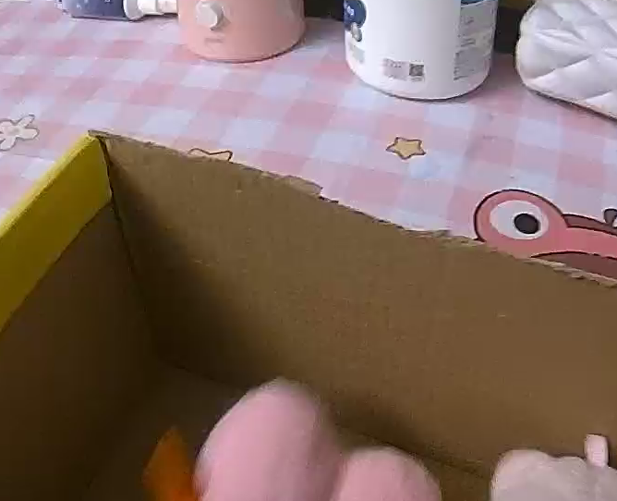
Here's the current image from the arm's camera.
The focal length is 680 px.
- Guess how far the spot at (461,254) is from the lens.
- approx. 0.173m
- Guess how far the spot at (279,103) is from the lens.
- approx. 0.416m
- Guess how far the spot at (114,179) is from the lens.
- approx. 0.209m
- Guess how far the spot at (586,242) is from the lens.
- approx. 0.331m
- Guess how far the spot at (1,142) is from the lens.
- approx. 0.411m
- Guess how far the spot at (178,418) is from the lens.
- approx. 0.262m
